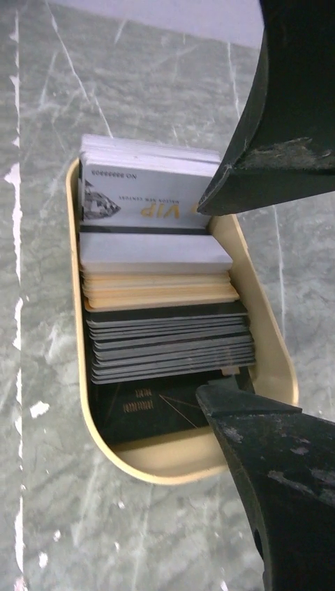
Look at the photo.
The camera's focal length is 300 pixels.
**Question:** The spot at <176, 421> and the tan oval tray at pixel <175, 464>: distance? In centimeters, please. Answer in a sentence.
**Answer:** The estimated distance from the tan oval tray at pixel <175, 464> to the spot at <176, 421> is 1.9 centimeters.

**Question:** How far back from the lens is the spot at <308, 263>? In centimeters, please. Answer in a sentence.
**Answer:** Seen from the camera, the spot at <308, 263> lies at a depth of 25.2 centimeters.

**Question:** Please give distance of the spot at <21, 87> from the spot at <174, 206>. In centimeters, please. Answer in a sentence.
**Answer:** From the spot at <21, 87> to the spot at <174, 206> it is 19.8 centimeters.

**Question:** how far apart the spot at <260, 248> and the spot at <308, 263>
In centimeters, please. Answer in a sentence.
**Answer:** As the crow flies, the spot at <260, 248> to the spot at <308, 263> is 4.4 centimeters.

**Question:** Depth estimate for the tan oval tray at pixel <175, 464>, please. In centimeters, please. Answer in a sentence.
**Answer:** The distance between the camera and the tan oval tray at pixel <175, 464> comes out to 14.4 centimeters.

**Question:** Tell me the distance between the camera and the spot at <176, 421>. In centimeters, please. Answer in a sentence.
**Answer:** Looking through the camera, the spot at <176, 421> is about 15.3 centimeters away.

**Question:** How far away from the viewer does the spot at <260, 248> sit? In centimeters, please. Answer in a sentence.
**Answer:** Seen from the camera, the spot at <260, 248> lies at a depth of 24.6 centimeters.

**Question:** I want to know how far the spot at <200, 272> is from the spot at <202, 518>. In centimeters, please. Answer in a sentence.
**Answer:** Taking depth into account, the spot at <200, 272> and the spot at <202, 518> are 12.5 centimeters apart.

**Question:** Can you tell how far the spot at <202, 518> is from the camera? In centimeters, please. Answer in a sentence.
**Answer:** Measured from the camera, the spot at <202, 518> is 14.6 centimeters away.

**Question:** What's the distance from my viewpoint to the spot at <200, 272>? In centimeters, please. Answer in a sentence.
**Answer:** The distance from the camera to the spot at <200, 272> is 17.6 centimeters.

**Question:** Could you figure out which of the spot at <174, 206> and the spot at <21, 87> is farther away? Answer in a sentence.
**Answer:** Out of the spot at <174, 206> and the spot at <21, 87>, the one further from the camera is the spot at <21, 87>.

